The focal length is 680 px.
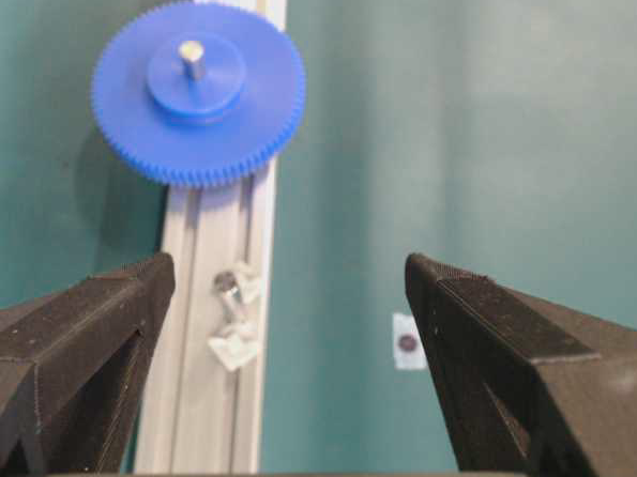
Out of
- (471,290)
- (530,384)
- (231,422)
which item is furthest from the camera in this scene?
(231,422)

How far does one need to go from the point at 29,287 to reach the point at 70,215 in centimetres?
4.9

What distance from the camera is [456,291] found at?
13.1cm

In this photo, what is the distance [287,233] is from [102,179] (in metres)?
0.119

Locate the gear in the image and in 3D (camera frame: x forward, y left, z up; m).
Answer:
(198, 96), at (0.364, 0.064, 0.076)

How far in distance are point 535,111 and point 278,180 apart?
0.173 m

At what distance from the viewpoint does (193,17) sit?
1.278ft

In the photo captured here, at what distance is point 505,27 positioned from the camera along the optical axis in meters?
0.462

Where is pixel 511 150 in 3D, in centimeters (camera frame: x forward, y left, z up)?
(43.0, -12.1, 5.6)

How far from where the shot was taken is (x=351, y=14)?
460mm

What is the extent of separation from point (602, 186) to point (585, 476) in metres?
0.371

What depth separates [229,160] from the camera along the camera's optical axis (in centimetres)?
36.6

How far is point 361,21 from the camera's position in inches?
18.06

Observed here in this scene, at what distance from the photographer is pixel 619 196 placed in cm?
42.0

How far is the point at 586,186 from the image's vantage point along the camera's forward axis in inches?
16.61

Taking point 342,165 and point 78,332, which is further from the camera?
point 342,165

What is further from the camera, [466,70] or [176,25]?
[466,70]

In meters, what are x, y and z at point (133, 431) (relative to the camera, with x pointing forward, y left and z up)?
(0.348, 0.095, -0.099)
